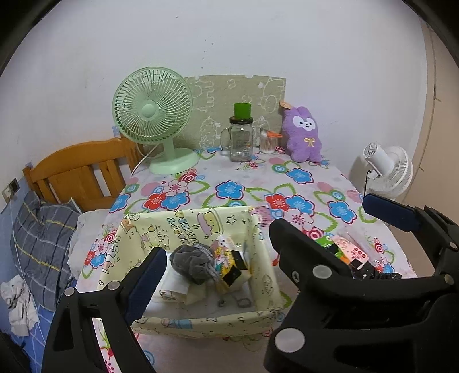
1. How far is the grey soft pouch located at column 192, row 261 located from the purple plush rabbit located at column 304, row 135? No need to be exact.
538 mm
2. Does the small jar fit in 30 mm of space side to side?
No
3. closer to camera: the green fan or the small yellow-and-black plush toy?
The small yellow-and-black plush toy
